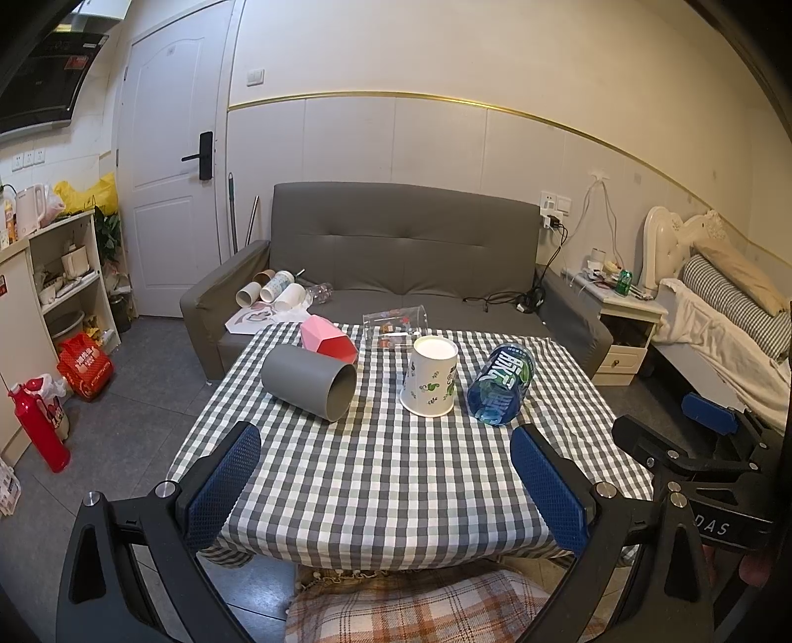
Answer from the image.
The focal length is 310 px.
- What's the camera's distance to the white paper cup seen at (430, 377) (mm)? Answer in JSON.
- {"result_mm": 344}
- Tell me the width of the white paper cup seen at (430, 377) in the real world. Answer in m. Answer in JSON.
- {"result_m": 0.059}
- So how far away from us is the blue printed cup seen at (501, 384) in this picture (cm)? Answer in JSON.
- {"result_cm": 32.6}
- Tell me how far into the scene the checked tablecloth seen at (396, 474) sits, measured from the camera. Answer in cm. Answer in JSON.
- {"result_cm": 29.0}
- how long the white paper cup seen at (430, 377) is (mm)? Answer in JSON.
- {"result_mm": 100}
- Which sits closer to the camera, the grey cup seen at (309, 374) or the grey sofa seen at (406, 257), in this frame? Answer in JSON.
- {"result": "grey cup"}
